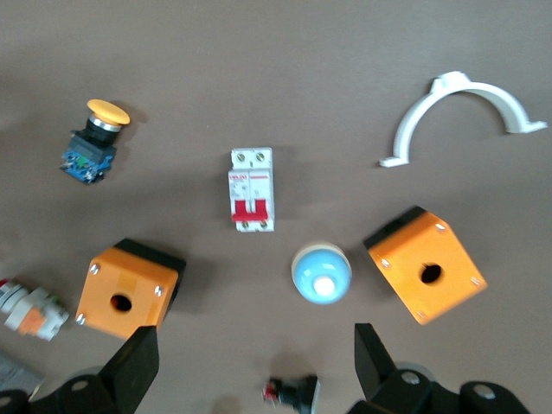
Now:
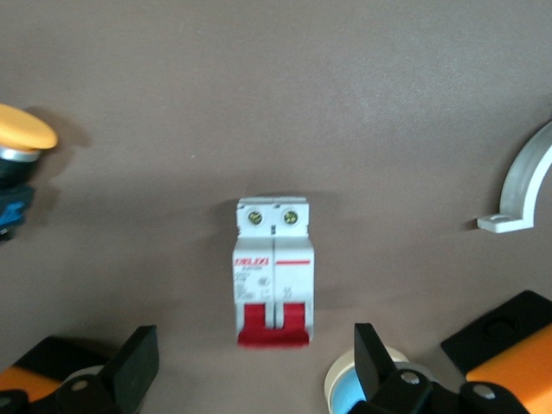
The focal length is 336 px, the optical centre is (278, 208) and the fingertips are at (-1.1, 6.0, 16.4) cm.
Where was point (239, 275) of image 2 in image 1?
[232, 184]
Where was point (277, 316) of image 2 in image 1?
[251, 206]
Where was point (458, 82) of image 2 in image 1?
[363, 76]
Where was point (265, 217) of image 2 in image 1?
[246, 157]
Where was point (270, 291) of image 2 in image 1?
[248, 193]
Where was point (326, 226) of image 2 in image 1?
[287, 167]
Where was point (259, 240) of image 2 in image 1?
[243, 169]
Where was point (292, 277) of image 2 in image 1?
[258, 185]
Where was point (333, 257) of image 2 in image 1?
[292, 185]
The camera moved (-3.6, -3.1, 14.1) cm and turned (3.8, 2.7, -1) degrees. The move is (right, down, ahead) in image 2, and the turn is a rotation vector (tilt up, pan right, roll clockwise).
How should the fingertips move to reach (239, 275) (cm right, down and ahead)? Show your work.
Match in image 1: (232, 184)
Lens distortion: small
With the camera's turn undone = (232, 184) rotated by (-3.8, -2.7, 1) degrees = (216, 205)
Disparity in y = 205 - 275 = -70 px
Pixels from centre = 205 - 208 = -3 px
Depth = (focal length * move down - pixels from centre * move ahead) / disparity = (336 * (-3.1) - (-3) * 14.1) / (-70) = (-1041.6 - (-42.3)) / (-70) = -999.3 / (-70) = 14.3 cm
Right of the camera = (x - centre x) * depth / focal length = (239 - 278) * 14.3 / 336 = -1.7 cm
Down from the camera = (y - centre y) * depth / focal length = (275 - 208) * 14.3 / 336 = 2.9 cm
From the fingertips = (right, down, depth) - fingertips = (-1.7, 2.9, 14.3) - (-1.1, 6.0, 16.4) = (-0.6, -3.1, -2.1) cm
Would closing now pinch that exact spot? no
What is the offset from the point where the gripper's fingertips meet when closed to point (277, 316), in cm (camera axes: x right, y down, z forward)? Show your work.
Match in image 1: (251, 206)
Lens distortion: small
With the camera's turn undone = (251, 206) rotated by (-3.8, -2.7, 1) degrees = (235, 228)
Disparity in y = 228 - 316 = -88 px
Pixels from centre = 228 - 208 = 20 px
Depth = (focal length * move down - pixels from centre * move ahead) / disparity = (336 * (-3.1) - 20 * 14.1) / (-88) = (-1041.6 - 282) / (-88) = -1323.6 / (-88) = 15.0 cm
Right of the camera = (x - centre x) * depth / focal length = (277 - 278) * 15.0 / 336 = 0.0 cm
Down from the camera = (y - centre y) * depth / focal length = (316 - 208) * 15.0 / 336 = 4.8 cm
From the fingertips = (right, down, depth) - fingertips = (0.0, 4.8, 15.0) - (-1.1, 6.0, 16.4) = (1.1, -1.2, -1.4) cm
Would closing now pinch that exact spot? maybe
